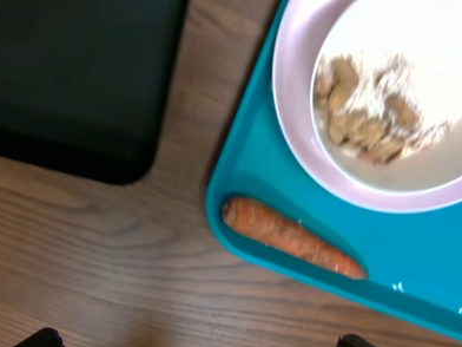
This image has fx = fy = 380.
The distance from the camera to the carrot at column 252, row 218 is 263 mm.
The carrot at column 252, row 218 is approximately 21 mm in width.
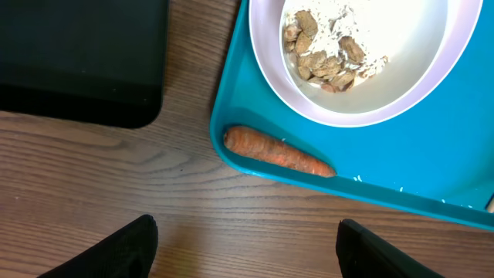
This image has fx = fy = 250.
The distance from the camera to the teal tray at column 412, row 162 is 276 mm.
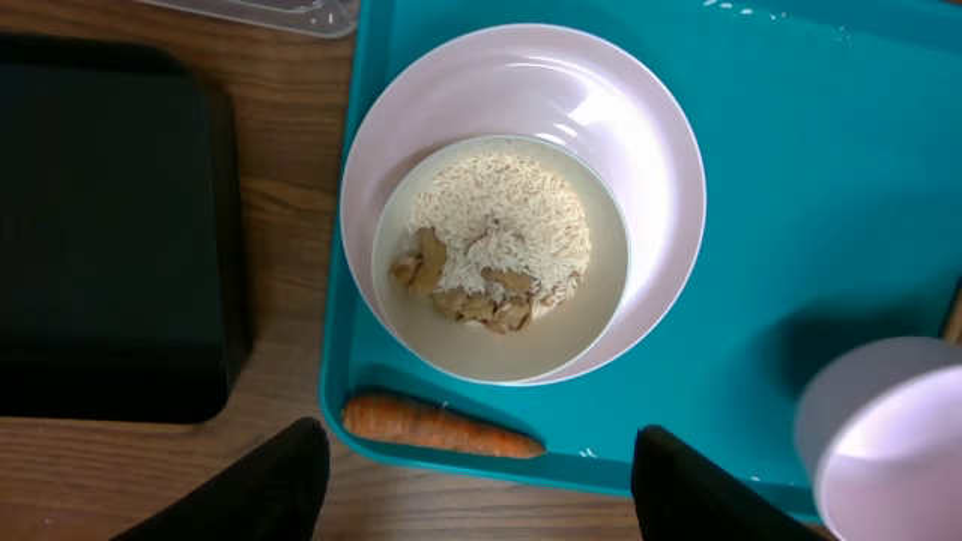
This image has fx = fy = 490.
The distance from the camera to the carrot at column 382, row 418 is 277 mm.
